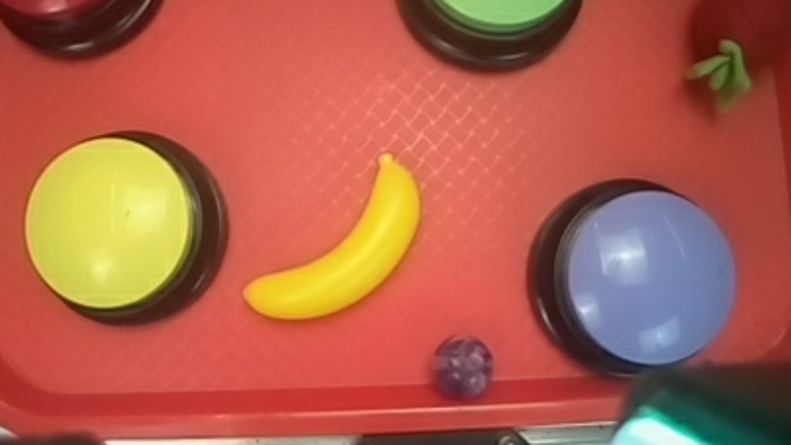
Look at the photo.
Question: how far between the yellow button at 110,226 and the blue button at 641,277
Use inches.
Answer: 8.4 inches

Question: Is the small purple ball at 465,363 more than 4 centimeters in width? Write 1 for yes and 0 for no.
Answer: 0

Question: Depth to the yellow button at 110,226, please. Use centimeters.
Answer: 25.8 centimeters

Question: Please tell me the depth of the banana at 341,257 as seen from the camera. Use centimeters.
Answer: 27.9 centimeters

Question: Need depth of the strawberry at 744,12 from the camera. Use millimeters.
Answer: 272 millimeters

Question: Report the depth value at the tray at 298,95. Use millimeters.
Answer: 300 millimeters

